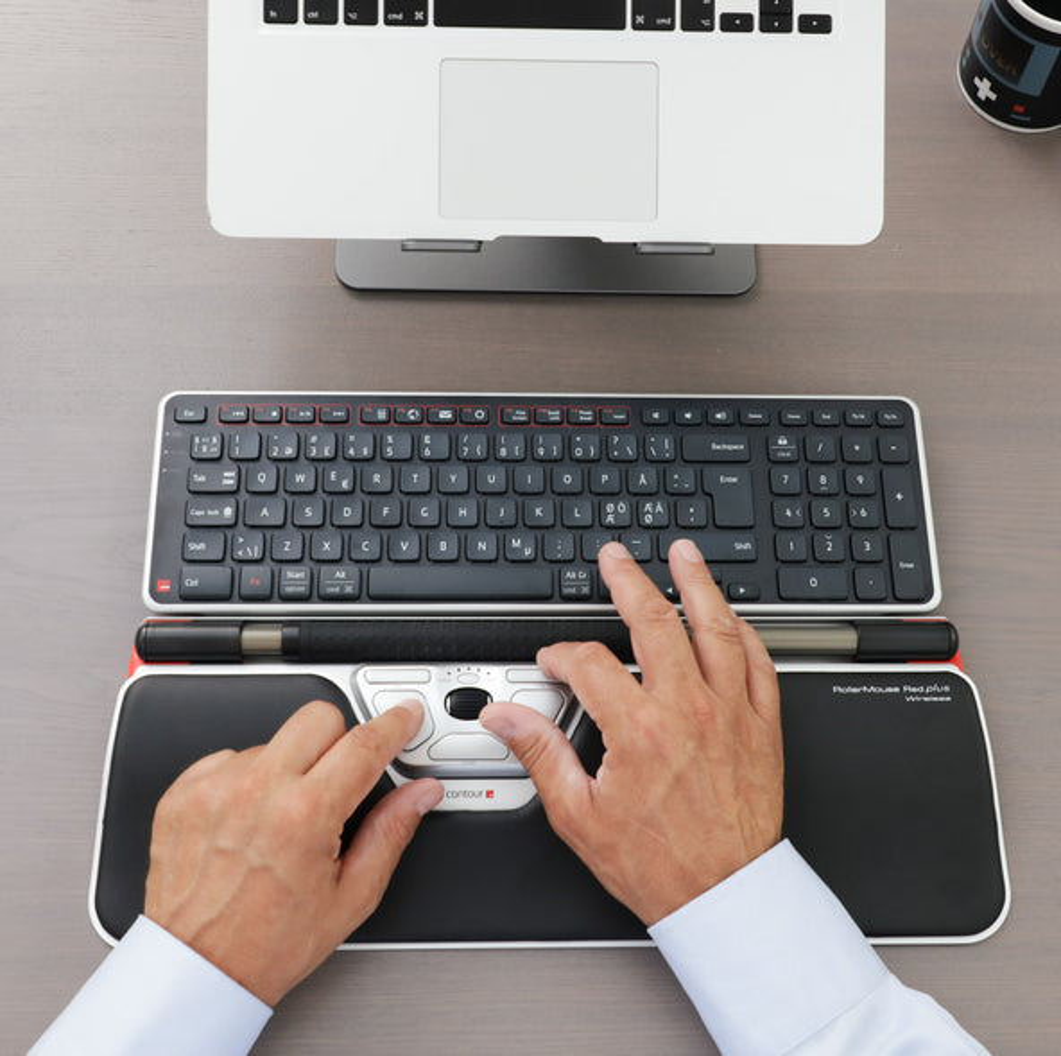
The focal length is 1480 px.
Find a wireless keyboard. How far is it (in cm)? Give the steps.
Location: (531, 501)
Opposite edges: (155, 501), (923, 501)
Size in pixels = 923 − 155 = 768 px
Real size ≈ 38.9 cm
Depth = focal length × real size ÷ size in pixels = 1480 × 38.9 ÷ 768 = 75.0 cm
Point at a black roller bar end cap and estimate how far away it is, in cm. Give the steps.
Location: (907, 640)
Opposite edges: (859, 640), (956, 639)
Size in pixels = √((956 − 859)² + (640 − 639)²) = 97 px
Real size ≈ 4.8 cm
Depth = focal length × real size ÷ size in pixels = 1480 × 4.8 ÷ 97 = 73.2 cm
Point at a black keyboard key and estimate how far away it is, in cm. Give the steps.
Location: (461, 583)
Opposite edges: (370, 583), (552, 583)
Size in pixels = 552 − 370 = 182 px
Real size ≈ 9.1 cm
Depth = focal length × real size ÷ size in pixels = 1480 × 9.1 ÷ 182 = 74.0 cm
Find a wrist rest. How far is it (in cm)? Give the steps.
Location: (534, 888)
Opposite edges: (104, 802), (993, 816)
Size in pixels = √((993 − 104)² + (816 − 802)²) = 889 px
Real size ≈ 42.9 cm
Depth = focal length × real size ÷ size in pixels = 1480 × 42.9 ÷ 889 = 71.4 cm
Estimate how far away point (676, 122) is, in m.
0.731
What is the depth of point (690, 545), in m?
0.724
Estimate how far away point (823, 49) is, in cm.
72.5
